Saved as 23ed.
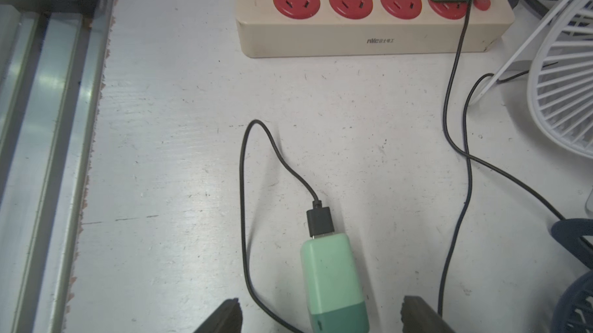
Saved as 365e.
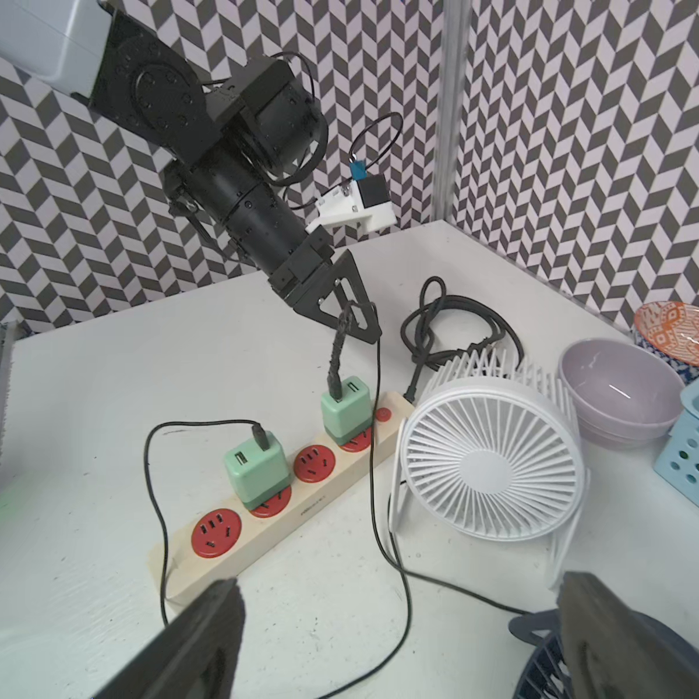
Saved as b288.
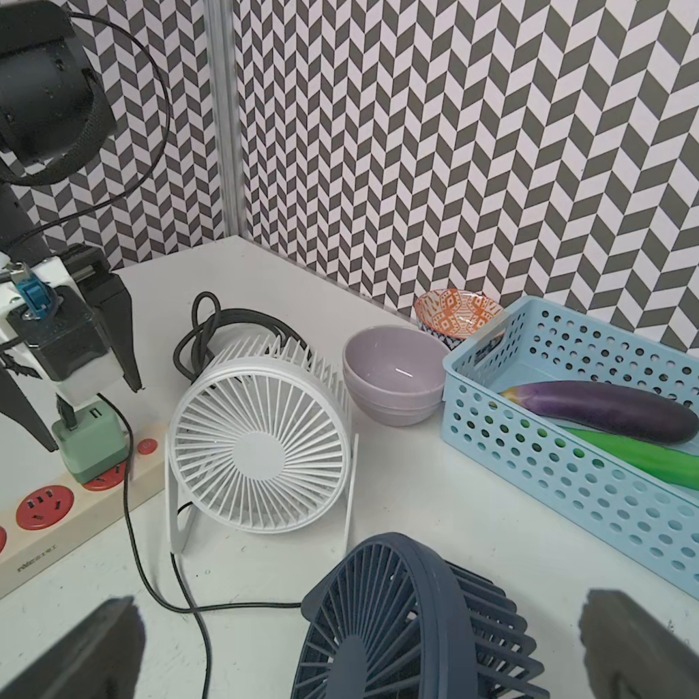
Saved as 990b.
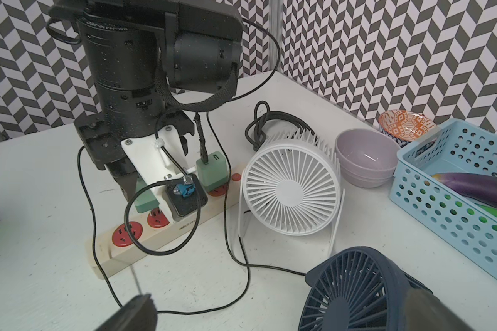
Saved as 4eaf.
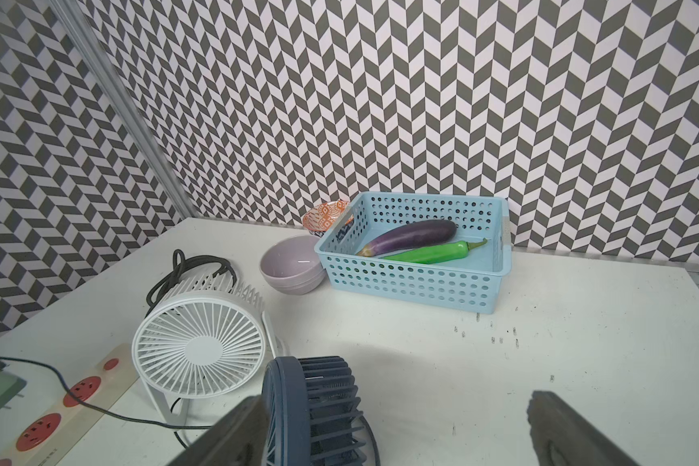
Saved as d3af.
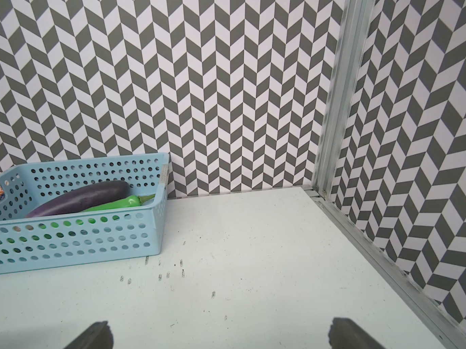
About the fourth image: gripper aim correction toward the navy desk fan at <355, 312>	right: 0.068 metres and down: 0.108 metres
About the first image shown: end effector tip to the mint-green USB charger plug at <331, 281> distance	0.019 metres
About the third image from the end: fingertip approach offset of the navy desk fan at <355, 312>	0.069 metres
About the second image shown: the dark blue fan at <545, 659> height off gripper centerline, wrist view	down: 0.158 metres
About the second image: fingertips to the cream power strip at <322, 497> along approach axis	0.195 metres
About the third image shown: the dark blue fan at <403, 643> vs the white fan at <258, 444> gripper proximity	the dark blue fan
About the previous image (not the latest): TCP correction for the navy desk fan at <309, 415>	left: 0.055 metres and down: 0.097 metres
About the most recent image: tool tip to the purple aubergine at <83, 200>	0.387 metres
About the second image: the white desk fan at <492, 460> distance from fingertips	0.186 metres
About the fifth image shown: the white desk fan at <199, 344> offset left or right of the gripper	left: 0.208 metres
